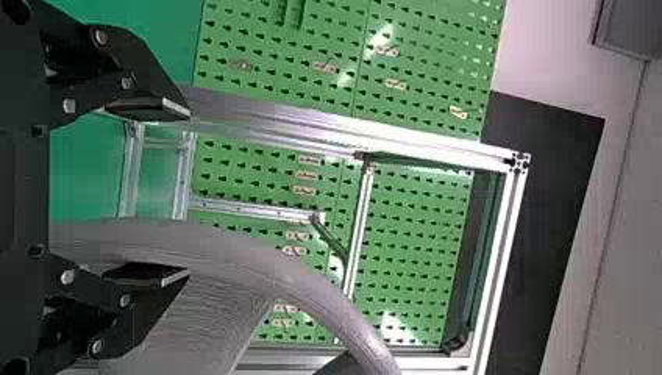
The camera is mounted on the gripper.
Estimate the distance from the camera to the point at (341, 160). Report lengths in mm. No need to be exact. Answer in JSON. -> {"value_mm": 1116}
Which has more distance from the camera: the point at (575, 21) or the point at (370, 208)? Answer in JSON. -> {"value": "point at (575, 21)"}
For my depth test, please say which of the point at (659, 258) and the point at (394, 197) is the farther object. Answer in JSON. -> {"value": "point at (659, 258)"}
